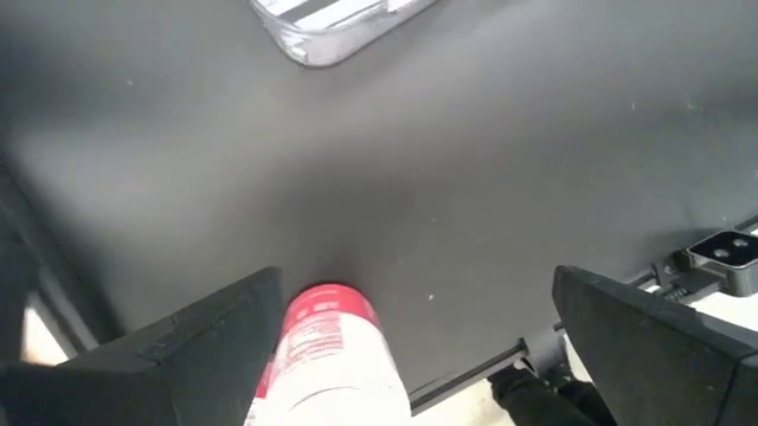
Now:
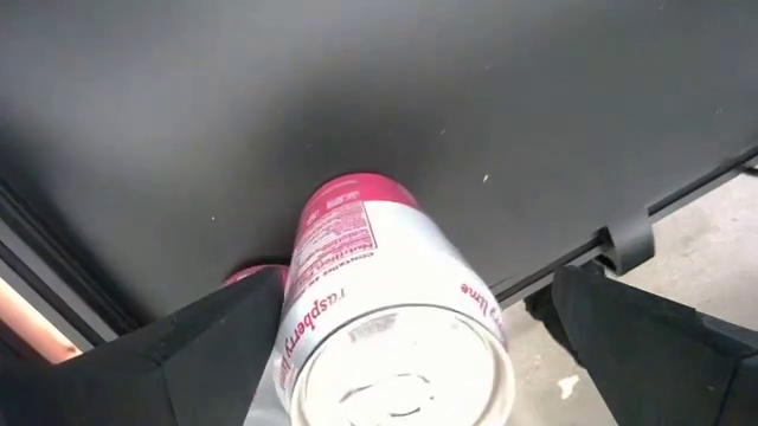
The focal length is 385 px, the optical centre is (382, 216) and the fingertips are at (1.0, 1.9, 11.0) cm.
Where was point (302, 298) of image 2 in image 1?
[293, 372]
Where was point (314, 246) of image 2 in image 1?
[304, 338]
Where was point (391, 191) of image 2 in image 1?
[359, 305]
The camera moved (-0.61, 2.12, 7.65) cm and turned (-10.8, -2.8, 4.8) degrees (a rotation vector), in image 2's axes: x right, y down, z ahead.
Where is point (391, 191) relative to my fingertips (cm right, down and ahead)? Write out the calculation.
Same point in image 1: (359, 305)
Lens distortion: small
With the camera's turn undone = (359, 305) rotated by (10.8, 2.8, -4.8) degrees = (383, 232)
Shift in y = 232 - 191 = 41 px
Pixels from centre = 232 - 216 = 16 px
Depth = (focal length · move down - pixels from centre · move ahead) / shift = (385 · 2.12 - 16 · 7.65) / 41 = (816.2 - 122.4) / 41 = 693.8 / 41 = 16.9 cm
Right of the camera = (x - centre x) · depth / focal length = (391 - 382) · 16.9 / 385 = 0.4 cm
Down from the camera = (y - centre y) · depth / focal length = (191 - 216) · 16.9 / 385 = -1.1 cm
From the fingertips = (right, down, depth) - fingertips = (0.4, -1.1, 16.9) - (1.0, 1.9, 11.0) = (-0.6, -3.0, 5.9) cm
Would closing now pinch that exact spot? no
